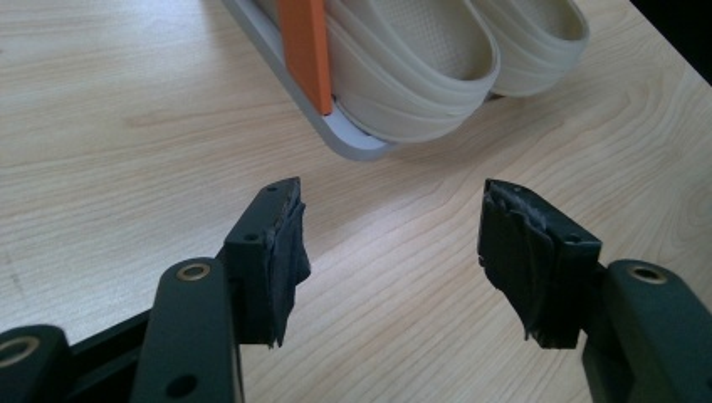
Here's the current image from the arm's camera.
farther one between point [403, 88] and point [293, 351]:
Point [403, 88]
the beige slippers at [420, 68] depth value:
6.8 inches
the orange post at [306, 51] range from camera:
7.4 inches
estimated depth of point [91, 242]:
5.7 inches
point [353, 309] depth value:
6.7 inches
point [393, 309] range from camera:
7.0 inches
